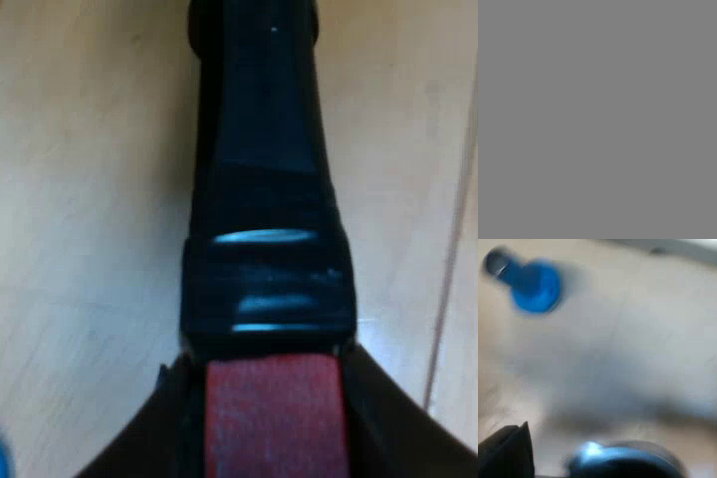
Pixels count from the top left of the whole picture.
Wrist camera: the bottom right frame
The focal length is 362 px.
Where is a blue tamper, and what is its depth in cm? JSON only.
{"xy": [531, 283], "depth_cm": 31.6}
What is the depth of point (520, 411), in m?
0.34
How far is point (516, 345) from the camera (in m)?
0.35
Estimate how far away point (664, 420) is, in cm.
31.5
